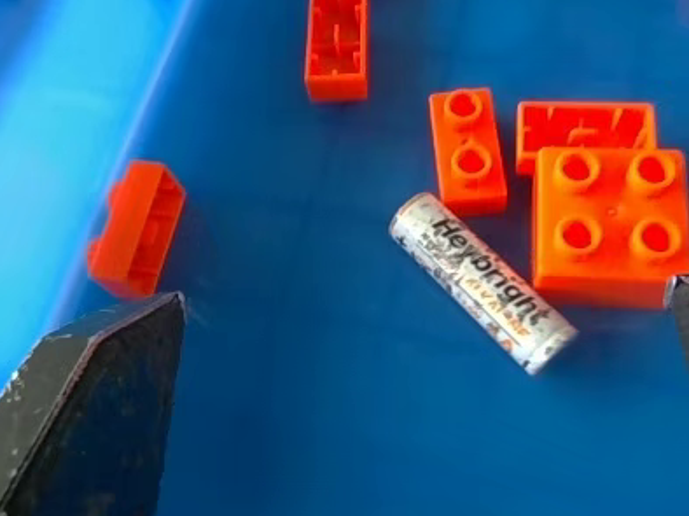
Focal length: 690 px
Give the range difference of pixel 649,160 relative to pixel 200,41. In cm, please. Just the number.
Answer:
-5.4
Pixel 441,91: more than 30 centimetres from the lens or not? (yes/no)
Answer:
no
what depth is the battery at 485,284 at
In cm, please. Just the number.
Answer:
14.5
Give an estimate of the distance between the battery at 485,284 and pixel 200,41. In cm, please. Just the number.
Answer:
10.8
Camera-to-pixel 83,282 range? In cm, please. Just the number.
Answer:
17.0
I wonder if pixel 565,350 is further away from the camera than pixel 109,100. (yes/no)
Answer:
no
